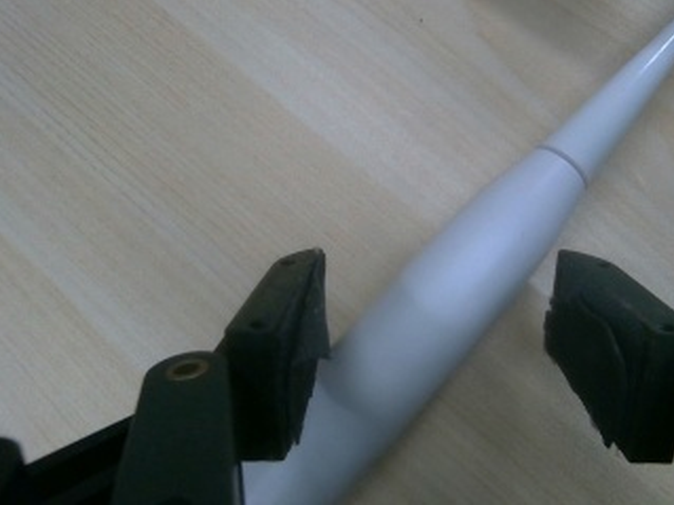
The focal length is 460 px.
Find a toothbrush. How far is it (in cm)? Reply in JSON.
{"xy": [410, 341], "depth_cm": 10.9}
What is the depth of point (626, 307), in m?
0.072
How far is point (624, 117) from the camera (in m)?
0.125
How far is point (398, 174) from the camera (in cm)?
13.0
